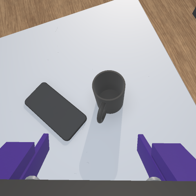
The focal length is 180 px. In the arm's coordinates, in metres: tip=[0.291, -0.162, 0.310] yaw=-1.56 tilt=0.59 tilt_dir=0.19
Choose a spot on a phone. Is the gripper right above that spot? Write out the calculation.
Phone: pixel (56, 111)
Going straight down, the gripper lands at: (109, 156)
Offset right in the picture ≈ -0.127 m
Offset up in the picture ≈ 0.104 m
Picture right, in the arm's axes = (cos(yaw), sin(yaw)) = (cos(-1.56), sin(-1.56)) = (0.011, -1.000)
Picture up, in the arm's axes = (-sin(yaw), cos(yaw)) = (1.000, 0.011)
Move = offset right · picture right + offset up · picture up = -0.127 · (0.011, -1.000) + 0.104 · (1.000, 0.011) = (0.103, 0.128) m
New position = tip + move = (0.291, -0.162) + (0.103, 0.128) = (0.394, -0.034) m
Distance to move = √(0.103² + 0.128²) = 0.164 m
Lined up (within 0.02 m)? 0.164 ≥ 0.02, so no
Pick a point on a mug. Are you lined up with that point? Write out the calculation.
Mug: pixel (108, 90)
Going straight down, the gripper lands at: (109, 156)
Offset right in the picture ≈ 0.003 m
Offset up in the picture ≈ 0.158 m
Picture right, in the arm's axes = (cos(yaw), sin(yaw)) = (cos(-1.56), sin(-1.56)) = (0.011, -1.000)
Picture up, in the arm's axes = (-sin(yaw), cos(yaw)) = (1.000, 0.011)
Move = offset right · picture right + offset up · picture up = 0.003 · (0.011, -1.000) + 0.158 · (1.000, 0.011) = (0.158, -0.001) m
New position = tip + move = (0.291, -0.162) + (0.158, -0.001) = (0.449, -0.163) m
Distance to move = √(0.158² + (-0.001)²) = 0.158 m
Lined up (within 0.02 m)? 0.158 ≥ 0.02, so no
